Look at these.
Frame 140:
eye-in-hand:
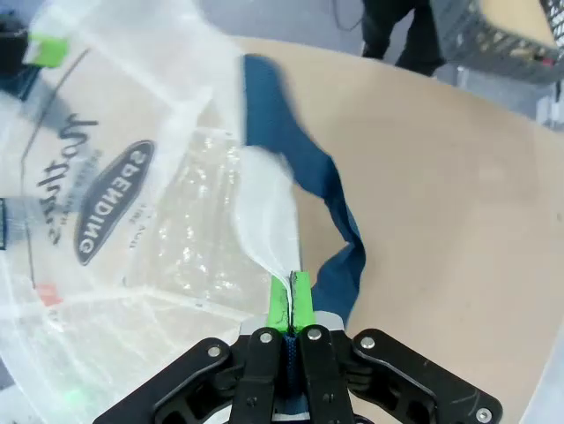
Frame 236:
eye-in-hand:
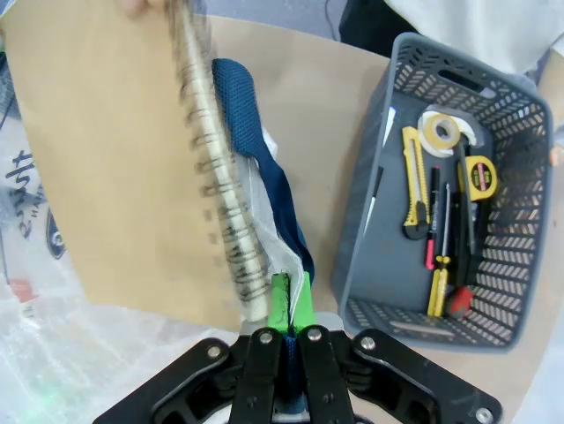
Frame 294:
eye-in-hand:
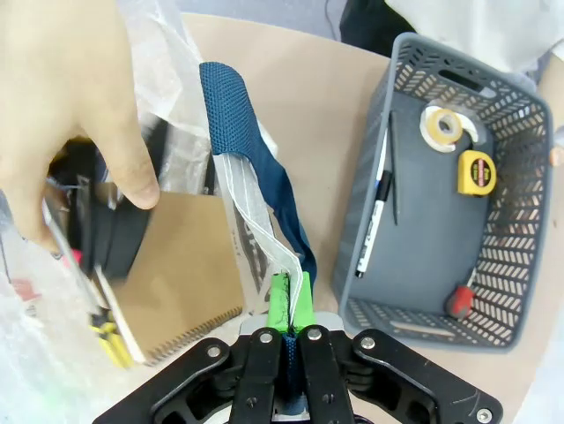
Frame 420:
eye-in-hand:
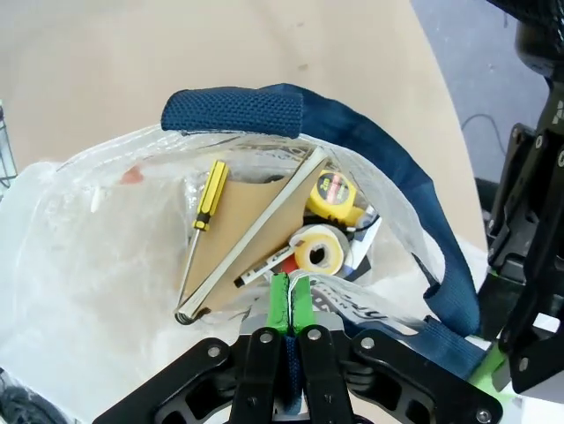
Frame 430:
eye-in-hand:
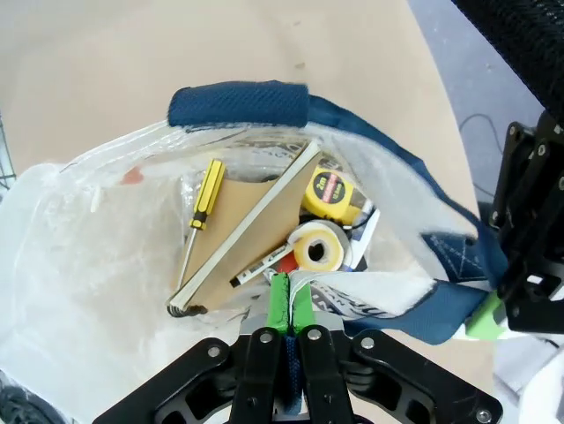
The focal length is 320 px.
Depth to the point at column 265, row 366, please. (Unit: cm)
8.7 cm
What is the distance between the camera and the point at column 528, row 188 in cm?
11.8 cm
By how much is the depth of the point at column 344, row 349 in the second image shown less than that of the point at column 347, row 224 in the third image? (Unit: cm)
27.6 cm
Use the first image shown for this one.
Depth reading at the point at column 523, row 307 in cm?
39.9 cm
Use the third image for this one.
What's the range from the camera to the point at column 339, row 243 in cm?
39.2 cm
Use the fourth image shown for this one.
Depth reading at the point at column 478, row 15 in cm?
133.6 cm
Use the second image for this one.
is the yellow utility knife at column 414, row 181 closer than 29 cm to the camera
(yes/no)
No
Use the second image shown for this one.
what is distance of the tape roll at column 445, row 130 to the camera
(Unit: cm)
39.5 cm
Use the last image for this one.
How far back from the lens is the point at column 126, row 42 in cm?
34.0 cm
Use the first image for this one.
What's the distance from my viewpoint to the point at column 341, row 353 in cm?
9.6 cm
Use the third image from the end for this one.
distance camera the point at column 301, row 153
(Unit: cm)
40.5 cm
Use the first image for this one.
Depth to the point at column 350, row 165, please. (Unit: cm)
44.2 cm
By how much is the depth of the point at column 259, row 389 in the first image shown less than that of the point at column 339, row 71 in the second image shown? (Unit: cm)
33.5 cm
